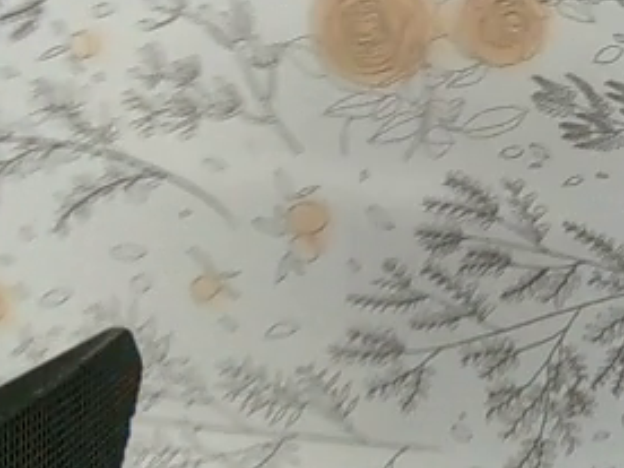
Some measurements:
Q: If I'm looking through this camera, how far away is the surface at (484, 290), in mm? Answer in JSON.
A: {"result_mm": 284}
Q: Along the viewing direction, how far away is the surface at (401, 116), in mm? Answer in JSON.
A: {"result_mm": 282}
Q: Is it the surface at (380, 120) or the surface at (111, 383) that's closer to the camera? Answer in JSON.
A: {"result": "surface at (111, 383)"}
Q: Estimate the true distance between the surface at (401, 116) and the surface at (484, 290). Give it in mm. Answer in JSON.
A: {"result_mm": 62}
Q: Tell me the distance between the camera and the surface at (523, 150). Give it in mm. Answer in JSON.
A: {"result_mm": 276}
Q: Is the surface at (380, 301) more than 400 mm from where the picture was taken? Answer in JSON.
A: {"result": false}
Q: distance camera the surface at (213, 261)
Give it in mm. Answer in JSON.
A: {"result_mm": 301}
